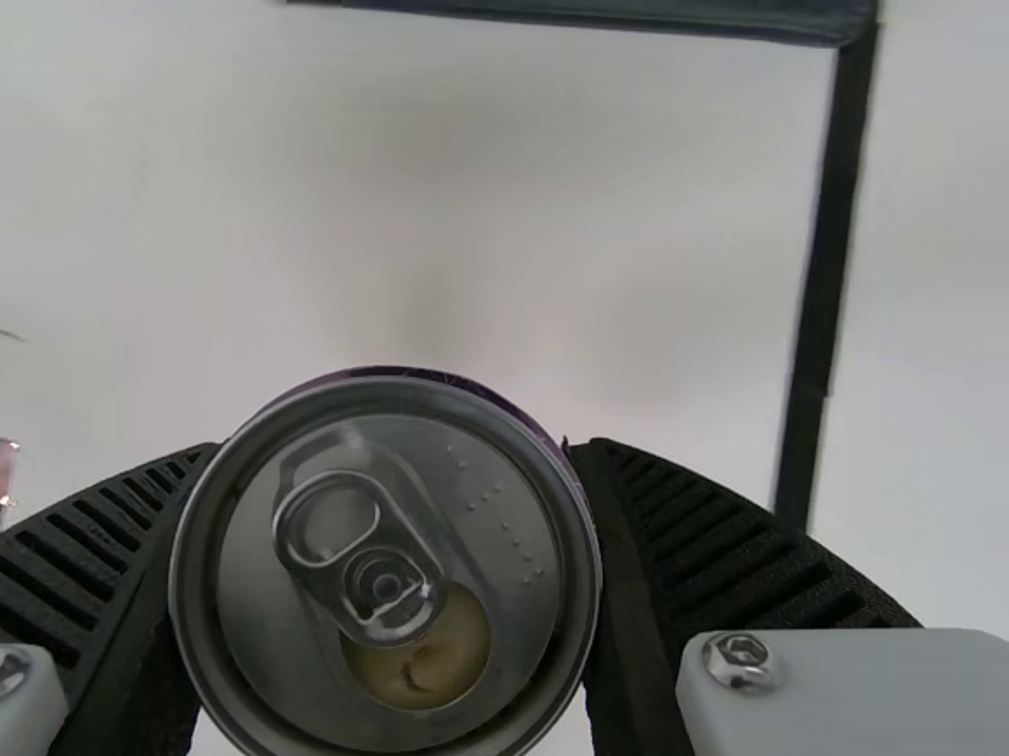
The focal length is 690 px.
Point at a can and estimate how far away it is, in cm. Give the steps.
Position in the image: (386, 590)
Endpoints: (174, 556), (596, 613)
Size in the image = √((596 - 174)² + (613 - 556)²) = 426 px
Actual size ≈ 5.4 cm
Distance = focal length · actual size / size in the image = 690 · 5.4 / 426 = 8.7 cm
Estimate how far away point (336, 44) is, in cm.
34.8
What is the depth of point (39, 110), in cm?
36.6
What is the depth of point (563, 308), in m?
0.33
